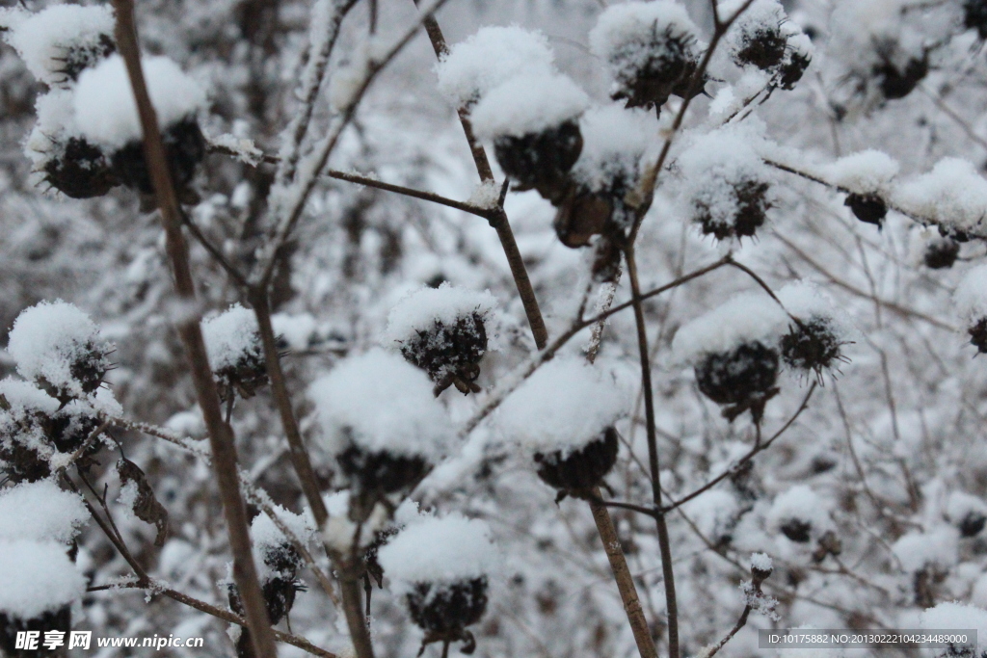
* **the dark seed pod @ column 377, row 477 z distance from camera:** 241 mm
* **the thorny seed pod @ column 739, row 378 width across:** 22 mm
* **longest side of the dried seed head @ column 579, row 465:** 23 mm
